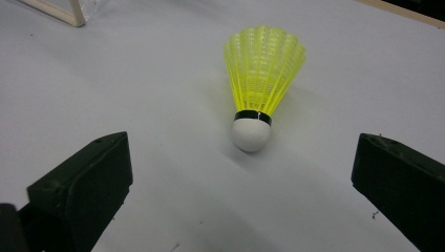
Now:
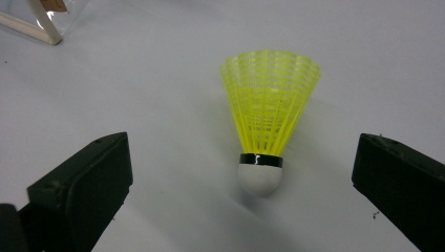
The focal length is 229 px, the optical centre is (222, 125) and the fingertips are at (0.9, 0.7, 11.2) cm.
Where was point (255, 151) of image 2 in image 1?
[248, 108]
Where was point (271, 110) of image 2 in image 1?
[263, 75]
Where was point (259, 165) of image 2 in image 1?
[251, 119]
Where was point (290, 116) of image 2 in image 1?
[279, 83]
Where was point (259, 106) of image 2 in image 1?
[254, 71]
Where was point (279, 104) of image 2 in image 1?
[270, 71]
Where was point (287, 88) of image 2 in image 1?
[277, 58]
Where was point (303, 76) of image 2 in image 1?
[291, 51]
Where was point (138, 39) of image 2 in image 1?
[151, 30]
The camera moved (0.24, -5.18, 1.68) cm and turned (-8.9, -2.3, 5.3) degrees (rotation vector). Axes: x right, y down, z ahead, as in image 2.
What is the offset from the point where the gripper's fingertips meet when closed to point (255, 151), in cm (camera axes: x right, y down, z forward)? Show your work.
In image 1: (248, 108)
Lens distortion: small
Without the rotation = (248, 108) rotated by (8.9, 2.3, -5.3) degrees = (255, 69)
Disparity in y = 69 - 151 = -82 px
Pixels from centre = 69 - 125 = -56 px
Depth = (focal length × move down - pixels from centre × move ahead) / disparity = (229 × (-5.18) - (-56) × 1.68) / (-82) = (-1186.22 - (-94.08)) / (-82) = -1092.14 / (-82) = 13.3 cm
Right of the camera = (x - centre x) × depth / focal length = (255 - 222) × 13.3 / 229 = 1.9 cm
Down from the camera = (y - centre y) × depth / focal length = (151 - 125) × 13.3 / 229 = 1.5 cm
From the fingertips = (right, down, depth) - fingertips = (1.9, 1.5, 13.3) - (0.9, 0.7, 11.2) = (1.0, 0.8, 2.1) cm
Between the fingers? no
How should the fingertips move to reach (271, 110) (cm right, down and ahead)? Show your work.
In image 1: (263, 75)
Lens distortion: small
Without the rotation = (263, 75) rotated by (8.9, 2.3, -5.3) degrees = (268, 31)
Disparity in y = 31 - 110 = -79 px
Pixels from centre = 31 - 125 = -94 px
Depth = (focal length × move down - pixels from centre × move ahead) / disparity = (229 × (-5.18) - (-94) × 1.68) / (-79) = (-1186.22 - (-157.92)) / (-79) = -1028.3 / (-79) = 13.0 cm
Right of the camera = (x - centre x) × depth / focal length = (271 - 222) × 13.0 / 229 = 2.8 cm
Down from the camera = (y - centre y) × depth / focal length = (110 - 125) × 13.0 / 229 = -0.9 cm
From the fingertips = (right, down, depth) - fingertips = (2.8, -0.9, 13.0) - (0.9, 0.7, 11.2) = (1.9, -1.6, 1.8) cm
Between the fingers? no
